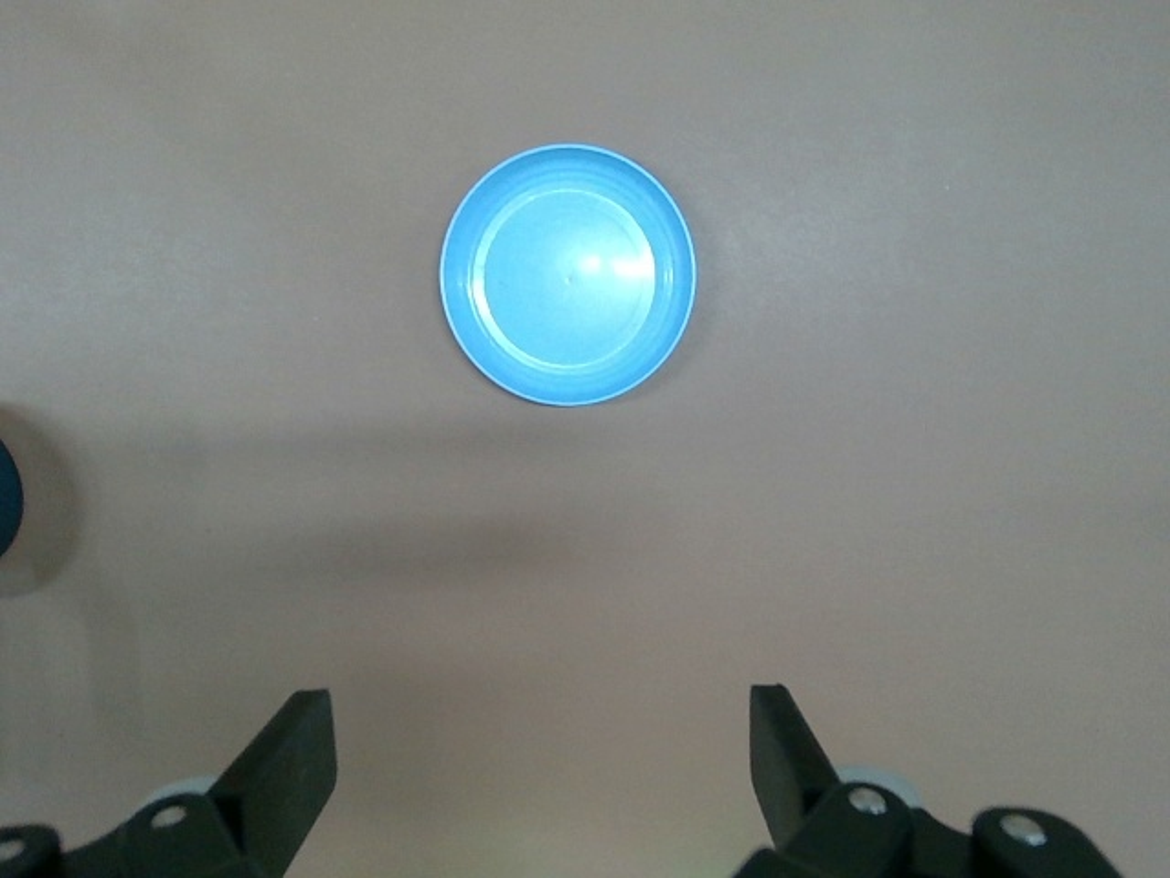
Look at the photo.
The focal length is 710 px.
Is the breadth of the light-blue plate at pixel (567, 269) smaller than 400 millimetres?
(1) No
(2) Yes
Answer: 2
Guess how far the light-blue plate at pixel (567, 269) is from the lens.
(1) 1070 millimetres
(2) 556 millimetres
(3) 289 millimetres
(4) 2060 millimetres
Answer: 2
